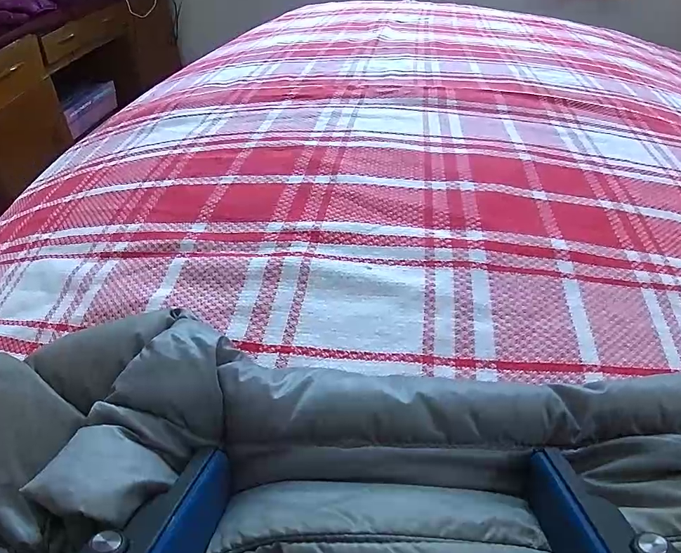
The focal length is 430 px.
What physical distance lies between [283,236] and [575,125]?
0.227m

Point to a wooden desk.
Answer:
(8, 121)

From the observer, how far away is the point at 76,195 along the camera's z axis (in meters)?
0.252

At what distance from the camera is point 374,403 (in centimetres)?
10.3

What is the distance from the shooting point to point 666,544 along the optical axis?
5.3cm

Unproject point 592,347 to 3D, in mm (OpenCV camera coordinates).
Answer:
(85, 22, 127)

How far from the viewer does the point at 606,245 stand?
0.165 metres

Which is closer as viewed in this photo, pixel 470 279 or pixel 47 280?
pixel 470 279

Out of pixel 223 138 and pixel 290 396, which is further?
pixel 223 138

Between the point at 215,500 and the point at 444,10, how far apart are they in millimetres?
879

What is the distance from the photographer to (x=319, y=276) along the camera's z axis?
16.3 centimetres

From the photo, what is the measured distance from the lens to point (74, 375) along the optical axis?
0.115 m

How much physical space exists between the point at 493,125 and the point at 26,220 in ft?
1.071

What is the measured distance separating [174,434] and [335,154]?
0.177 metres

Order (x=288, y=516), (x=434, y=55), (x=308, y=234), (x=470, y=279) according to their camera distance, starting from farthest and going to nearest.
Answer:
(x=434, y=55) > (x=308, y=234) > (x=470, y=279) > (x=288, y=516)

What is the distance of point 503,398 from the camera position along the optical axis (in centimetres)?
10.0

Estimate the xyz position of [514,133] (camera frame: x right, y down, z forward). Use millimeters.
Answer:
(109, -95, 251)

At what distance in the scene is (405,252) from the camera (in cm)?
16.9

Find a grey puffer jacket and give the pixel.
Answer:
[444, 415]
